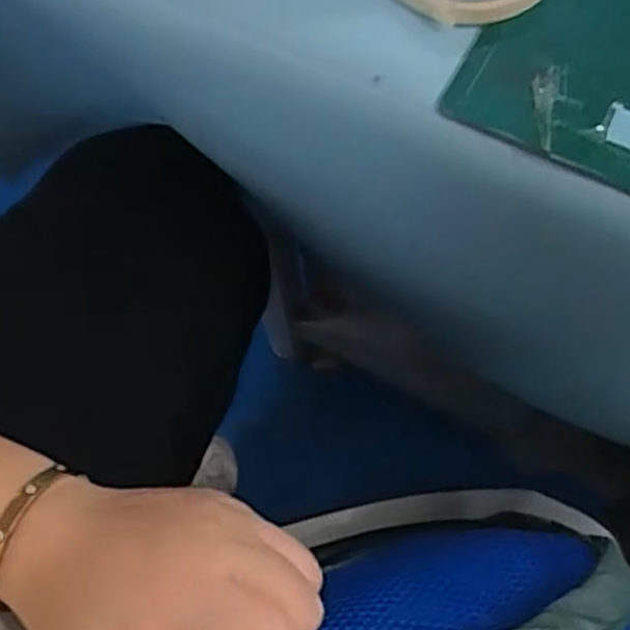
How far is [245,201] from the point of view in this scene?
1.766ft

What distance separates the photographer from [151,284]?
0.503 metres

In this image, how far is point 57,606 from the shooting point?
25.9 cm

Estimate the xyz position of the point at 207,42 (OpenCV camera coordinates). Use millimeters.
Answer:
(-49, -126, 358)

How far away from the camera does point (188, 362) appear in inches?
21.34

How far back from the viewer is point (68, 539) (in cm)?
27.0

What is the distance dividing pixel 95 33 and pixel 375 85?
17.5 cm

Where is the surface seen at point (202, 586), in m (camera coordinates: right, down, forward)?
(-0.036, 0.088, 0.254)

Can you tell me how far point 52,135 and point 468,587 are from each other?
0.471 meters

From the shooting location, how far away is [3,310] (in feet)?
1.593

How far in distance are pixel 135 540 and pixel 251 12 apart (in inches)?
9.04

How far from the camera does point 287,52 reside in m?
0.345

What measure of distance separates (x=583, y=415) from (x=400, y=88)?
0.293 m

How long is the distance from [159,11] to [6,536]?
23.8cm

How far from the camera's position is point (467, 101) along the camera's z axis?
333 millimetres

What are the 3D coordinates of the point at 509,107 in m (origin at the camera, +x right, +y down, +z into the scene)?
(0.084, -0.089, 0.329)

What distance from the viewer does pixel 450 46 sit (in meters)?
0.346

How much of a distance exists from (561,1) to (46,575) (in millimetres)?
324
